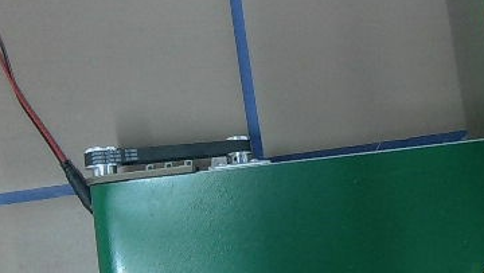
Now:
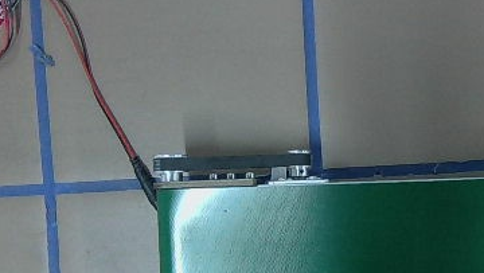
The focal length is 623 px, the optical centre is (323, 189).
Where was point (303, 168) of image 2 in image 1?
[243, 155]
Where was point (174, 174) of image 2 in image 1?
[107, 167]
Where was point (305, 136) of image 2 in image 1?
[243, 125]
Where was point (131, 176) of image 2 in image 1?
[62, 182]
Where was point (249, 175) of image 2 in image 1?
[187, 162]
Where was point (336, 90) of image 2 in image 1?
[270, 78]
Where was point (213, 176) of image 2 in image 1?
[149, 167]
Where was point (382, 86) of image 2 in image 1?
[316, 71]
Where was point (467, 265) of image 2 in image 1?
[416, 234]
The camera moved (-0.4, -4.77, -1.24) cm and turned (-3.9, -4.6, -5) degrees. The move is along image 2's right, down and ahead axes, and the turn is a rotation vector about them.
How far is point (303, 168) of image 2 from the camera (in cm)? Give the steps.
Match in image 1: (243, 155)
Lens distortion: small
Corrected for the turn = (243, 155) rotated by (3.9, 4.6, 5) degrees = (298, 108)
Disparity in y = 108 − 168 = -60 px
Pixels from centre = 108 − 189 = -81 px
Depth = (focal length × move down − pixels from centre × move ahead) / disparity = (623 × (-4.77) − (-81) × (-1.24)) / (-60) = (-2971.71 − 100.44) / (-60) = -3072.15 / (-60) = 51.2 cm
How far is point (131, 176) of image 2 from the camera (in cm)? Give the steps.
Match in image 1: (62, 182)
Lens distortion: small
Corrected for the turn = (62, 182) rotated by (3.9, 4.6, 5) degrees = (121, 120)
Disparity in y = 120 − 176 = -56 px
Pixels from centre = 120 − 189 = -69 px
Depth = (focal length × move down − pixels from centre × move ahead) / disparity = (623 × (-4.77) − (-69) × (-1.24)) / (-56) = (-2971.71 − 85.56) / (-56) = -3057.27 / (-56) = 54.6 cm
